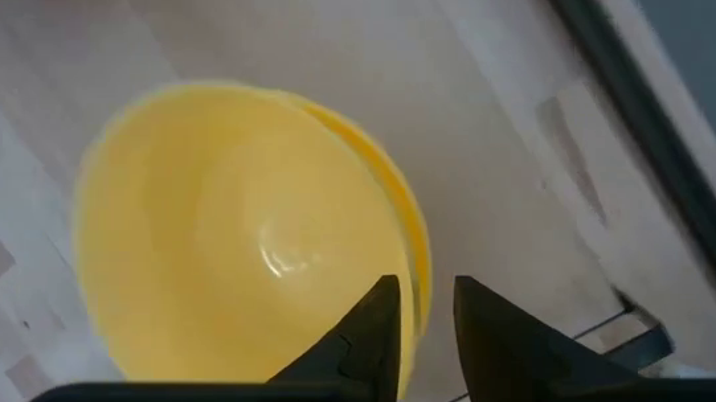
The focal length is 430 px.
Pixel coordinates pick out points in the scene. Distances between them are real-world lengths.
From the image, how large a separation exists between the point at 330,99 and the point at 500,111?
7.1cm

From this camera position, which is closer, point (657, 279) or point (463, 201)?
point (463, 201)

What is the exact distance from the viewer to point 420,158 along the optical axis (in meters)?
0.18

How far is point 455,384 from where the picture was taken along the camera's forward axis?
0.20 m

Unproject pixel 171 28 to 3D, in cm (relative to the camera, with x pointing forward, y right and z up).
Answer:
(19.4, -8.0, 7.5)

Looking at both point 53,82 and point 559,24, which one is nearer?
point 53,82

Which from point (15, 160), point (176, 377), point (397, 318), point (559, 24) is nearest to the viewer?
point (397, 318)

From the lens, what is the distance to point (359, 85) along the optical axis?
0.18 meters

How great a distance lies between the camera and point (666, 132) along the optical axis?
11.13 inches

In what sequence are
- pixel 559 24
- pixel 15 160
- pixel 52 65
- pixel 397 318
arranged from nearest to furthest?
pixel 397 318, pixel 52 65, pixel 559 24, pixel 15 160

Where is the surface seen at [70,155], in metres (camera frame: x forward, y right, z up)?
(0.214, -0.137, 0.022)

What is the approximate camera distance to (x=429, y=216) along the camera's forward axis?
0.613 ft

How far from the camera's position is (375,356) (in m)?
0.06

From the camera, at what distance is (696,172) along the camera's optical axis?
284 mm

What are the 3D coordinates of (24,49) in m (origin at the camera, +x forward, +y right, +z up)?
(0.209, -0.153, 0.069)

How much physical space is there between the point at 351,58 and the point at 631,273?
0.889 feet

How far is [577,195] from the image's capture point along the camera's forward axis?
12.20 inches

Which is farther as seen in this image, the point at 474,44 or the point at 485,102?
the point at 474,44

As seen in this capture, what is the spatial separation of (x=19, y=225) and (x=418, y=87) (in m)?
0.40

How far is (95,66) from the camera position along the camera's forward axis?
204 mm

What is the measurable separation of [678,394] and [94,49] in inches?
9.35

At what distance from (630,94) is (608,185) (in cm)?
6.5

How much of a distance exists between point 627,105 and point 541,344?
0.28m
